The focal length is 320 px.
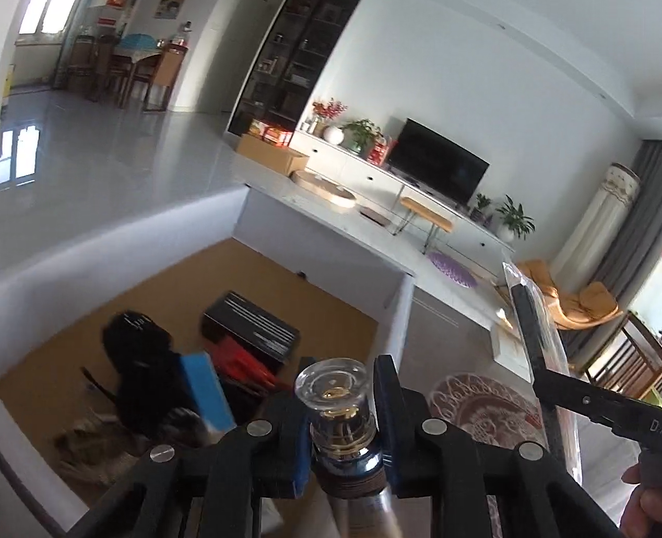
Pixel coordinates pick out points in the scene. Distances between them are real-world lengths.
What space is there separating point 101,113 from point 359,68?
295.1 centimetres

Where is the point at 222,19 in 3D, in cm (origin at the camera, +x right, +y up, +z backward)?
(-148.5, 339.2, -320.9)

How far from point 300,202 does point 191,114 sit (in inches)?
104.49

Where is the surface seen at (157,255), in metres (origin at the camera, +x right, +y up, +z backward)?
(-0.223, 0.020, -0.372)

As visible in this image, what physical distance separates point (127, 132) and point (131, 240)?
3.122m

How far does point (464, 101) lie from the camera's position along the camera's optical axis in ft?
8.761

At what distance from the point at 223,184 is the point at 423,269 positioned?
5.483 ft

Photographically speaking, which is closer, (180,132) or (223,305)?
(223,305)

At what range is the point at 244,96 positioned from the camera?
10.430ft

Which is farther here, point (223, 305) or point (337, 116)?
point (337, 116)

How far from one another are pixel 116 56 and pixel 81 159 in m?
2.162

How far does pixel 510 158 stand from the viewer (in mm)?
2689

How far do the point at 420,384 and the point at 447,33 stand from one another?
11.208ft

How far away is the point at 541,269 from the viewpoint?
220.1 centimetres

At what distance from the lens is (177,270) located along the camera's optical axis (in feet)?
1.369

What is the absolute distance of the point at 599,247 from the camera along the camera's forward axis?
224.0 centimetres

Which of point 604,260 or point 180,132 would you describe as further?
point 180,132

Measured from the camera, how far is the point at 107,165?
6.072 feet

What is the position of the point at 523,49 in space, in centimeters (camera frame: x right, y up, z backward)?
(190.1, 225.7, -224.8)

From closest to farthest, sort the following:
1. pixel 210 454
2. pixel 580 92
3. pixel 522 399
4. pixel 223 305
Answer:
1. pixel 210 454
2. pixel 223 305
3. pixel 522 399
4. pixel 580 92

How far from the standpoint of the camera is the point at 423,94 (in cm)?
277.5

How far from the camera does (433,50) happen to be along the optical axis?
2571 millimetres

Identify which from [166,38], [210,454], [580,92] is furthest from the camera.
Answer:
[166,38]
